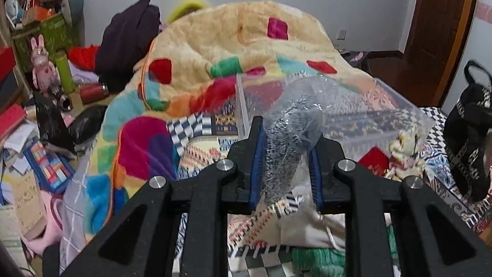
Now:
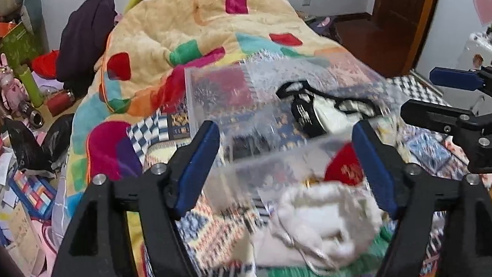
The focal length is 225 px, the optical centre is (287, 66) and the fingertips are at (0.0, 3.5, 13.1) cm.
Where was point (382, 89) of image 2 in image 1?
[407, 116]
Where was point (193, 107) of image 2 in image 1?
[246, 105]
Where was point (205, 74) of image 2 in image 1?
[247, 87]
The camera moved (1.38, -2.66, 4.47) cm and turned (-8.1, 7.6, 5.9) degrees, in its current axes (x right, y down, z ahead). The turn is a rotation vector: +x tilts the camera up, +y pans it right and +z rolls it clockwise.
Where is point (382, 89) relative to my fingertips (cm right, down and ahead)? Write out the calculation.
Same point in image 1: (407, 116)
Lens distortion: too large to triangulate
Depth ≈ 30.3 cm
Right of the camera ≈ 13.8 cm
Down from the camera ≈ 3.4 cm
From the fingertips = (right, down, depth) − fingertips = (13.8, 3.4, 30.3) − (0.0, 3.5, 13.1) = (13.8, -0.1, 17.2) cm
Would the fingertips close on that exact spot? no
